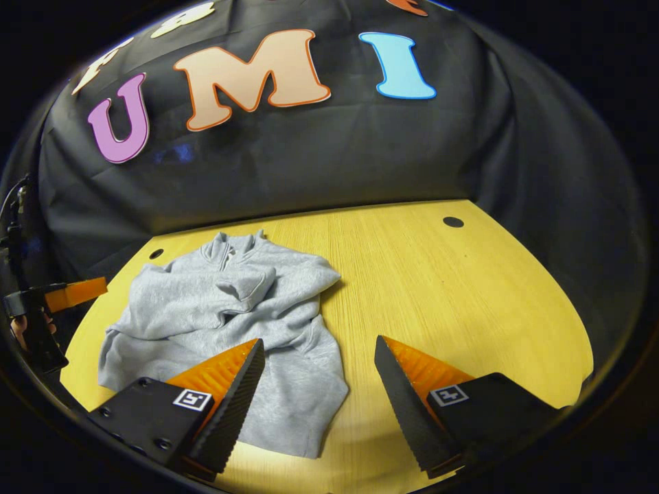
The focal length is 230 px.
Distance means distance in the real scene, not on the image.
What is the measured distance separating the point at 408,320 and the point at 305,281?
0.541 ft

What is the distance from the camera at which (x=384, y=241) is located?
0.465 meters

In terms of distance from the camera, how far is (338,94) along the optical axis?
0.426 metres

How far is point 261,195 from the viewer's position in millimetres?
582

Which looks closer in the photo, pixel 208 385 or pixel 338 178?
pixel 208 385

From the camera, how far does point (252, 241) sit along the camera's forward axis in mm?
495

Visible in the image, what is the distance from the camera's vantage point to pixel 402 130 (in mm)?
483

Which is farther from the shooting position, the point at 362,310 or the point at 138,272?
the point at 138,272

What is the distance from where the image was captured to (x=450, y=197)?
60.5cm

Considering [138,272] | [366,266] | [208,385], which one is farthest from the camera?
[138,272]

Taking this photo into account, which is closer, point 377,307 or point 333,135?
point 377,307

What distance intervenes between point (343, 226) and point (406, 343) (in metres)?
0.357

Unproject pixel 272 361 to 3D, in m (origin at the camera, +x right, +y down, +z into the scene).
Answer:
(-0.071, 0.167, 0.240)

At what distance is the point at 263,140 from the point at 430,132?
44.6 centimetres

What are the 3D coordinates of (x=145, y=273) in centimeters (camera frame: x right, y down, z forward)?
(-37.8, 5.9, 33.4)

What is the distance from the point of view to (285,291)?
30.9 cm

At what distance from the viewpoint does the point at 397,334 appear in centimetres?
26.9

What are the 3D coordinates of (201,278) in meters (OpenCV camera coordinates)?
(-0.226, 0.062, 0.340)

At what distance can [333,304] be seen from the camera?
1.093ft

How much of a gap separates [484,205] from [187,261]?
928 mm

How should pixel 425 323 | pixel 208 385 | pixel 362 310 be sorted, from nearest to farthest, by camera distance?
pixel 208 385
pixel 425 323
pixel 362 310

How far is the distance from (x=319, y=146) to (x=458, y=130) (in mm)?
414

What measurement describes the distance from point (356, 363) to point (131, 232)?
0.863m
